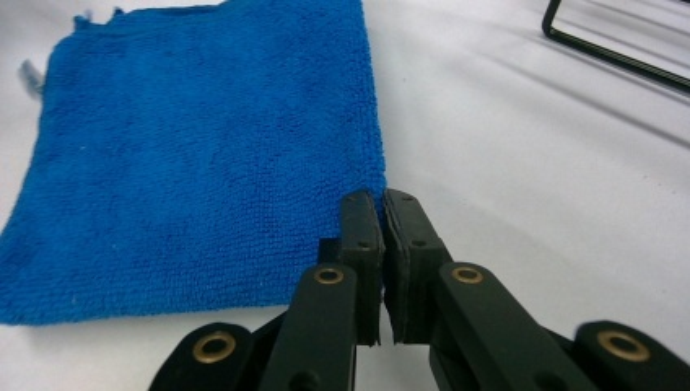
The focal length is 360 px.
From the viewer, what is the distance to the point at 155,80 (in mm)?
172

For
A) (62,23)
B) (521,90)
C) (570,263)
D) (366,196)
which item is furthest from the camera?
(62,23)

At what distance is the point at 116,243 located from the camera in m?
0.118

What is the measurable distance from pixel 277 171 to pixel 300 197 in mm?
16

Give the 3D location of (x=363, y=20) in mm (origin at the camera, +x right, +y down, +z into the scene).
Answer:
(9, -79, 160)

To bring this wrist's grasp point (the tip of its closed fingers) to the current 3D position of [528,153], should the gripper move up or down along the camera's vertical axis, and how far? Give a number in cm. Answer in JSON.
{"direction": "up", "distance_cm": 2.3}

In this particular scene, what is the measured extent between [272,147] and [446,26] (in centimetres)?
11.3

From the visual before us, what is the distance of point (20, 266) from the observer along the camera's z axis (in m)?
0.118

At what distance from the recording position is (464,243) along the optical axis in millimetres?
129

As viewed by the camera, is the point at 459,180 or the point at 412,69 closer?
the point at 459,180

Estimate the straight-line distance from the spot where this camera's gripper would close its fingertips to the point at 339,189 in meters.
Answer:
0.013

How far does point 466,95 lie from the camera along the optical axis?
0.519ft

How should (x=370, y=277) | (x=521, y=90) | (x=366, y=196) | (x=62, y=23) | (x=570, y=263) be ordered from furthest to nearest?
(x=62, y=23) → (x=521, y=90) → (x=570, y=263) → (x=366, y=196) → (x=370, y=277)

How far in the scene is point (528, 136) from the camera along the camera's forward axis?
0.477ft

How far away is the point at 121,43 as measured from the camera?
0.183 metres

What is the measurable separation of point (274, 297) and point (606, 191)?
0.125 meters

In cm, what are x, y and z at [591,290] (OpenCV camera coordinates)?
(8.3, 3.2, 11.7)

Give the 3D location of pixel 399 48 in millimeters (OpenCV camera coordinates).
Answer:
(27, -73, 176)

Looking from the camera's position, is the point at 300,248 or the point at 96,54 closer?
the point at 300,248

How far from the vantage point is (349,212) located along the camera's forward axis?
0.088 m

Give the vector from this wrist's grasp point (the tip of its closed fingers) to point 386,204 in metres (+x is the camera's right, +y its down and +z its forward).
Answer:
(0.002, -0.004, -0.018)

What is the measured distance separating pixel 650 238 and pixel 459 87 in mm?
92

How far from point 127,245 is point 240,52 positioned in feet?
0.337

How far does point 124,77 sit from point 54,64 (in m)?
0.038

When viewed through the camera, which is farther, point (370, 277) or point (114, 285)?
point (114, 285)

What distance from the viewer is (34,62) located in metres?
0.208

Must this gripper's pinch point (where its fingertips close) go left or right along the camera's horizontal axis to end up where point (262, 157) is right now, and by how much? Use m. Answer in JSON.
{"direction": "left", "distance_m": 0.039}
